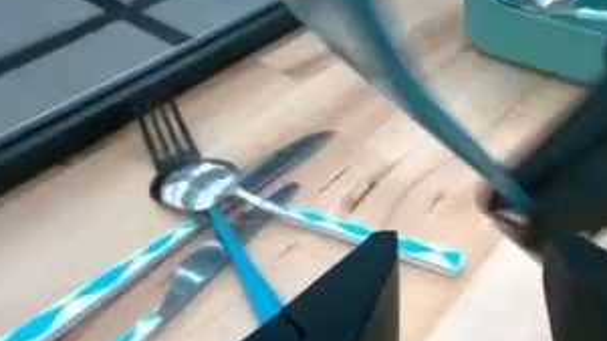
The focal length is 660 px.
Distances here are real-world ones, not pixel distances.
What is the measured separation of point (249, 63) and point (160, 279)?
18.9 cm

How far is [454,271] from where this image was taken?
1.080 feet

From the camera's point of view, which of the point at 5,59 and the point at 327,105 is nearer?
the point at 327,105

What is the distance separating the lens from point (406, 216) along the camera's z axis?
1.186 ft

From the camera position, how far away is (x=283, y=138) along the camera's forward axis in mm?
410

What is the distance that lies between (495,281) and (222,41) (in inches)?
9.84

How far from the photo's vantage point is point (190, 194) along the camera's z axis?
367 mm

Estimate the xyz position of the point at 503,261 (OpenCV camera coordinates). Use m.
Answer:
(0.106, 0.048, 0.337)

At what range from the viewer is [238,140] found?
408mm

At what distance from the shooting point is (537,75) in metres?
0.464

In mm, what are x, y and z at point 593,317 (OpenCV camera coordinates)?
(37, 19, 80)

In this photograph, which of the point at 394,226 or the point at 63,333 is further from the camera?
the point at 394,226

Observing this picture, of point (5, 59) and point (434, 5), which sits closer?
point (434, 5)

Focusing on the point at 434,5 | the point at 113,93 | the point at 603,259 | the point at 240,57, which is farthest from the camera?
the point at 434,5

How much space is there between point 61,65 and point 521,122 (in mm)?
1685

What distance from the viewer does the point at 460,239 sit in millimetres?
348

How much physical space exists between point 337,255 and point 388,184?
61mm

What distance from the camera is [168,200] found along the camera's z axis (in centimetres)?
36.8

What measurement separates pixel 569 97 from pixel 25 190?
1.145ft

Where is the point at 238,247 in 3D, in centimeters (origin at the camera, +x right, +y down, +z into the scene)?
(-3.0, 3.8, 34.2)

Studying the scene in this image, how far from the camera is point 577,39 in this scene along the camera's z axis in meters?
0.428

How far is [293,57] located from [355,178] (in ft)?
0.431

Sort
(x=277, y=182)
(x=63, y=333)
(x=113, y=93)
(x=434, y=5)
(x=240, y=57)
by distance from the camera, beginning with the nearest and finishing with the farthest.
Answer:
1. (x=63, y=333)
2. (x=277, y=182)
3. (x=113, y=93)
4. (x=240, y=57)
5. (x=434, y=5)
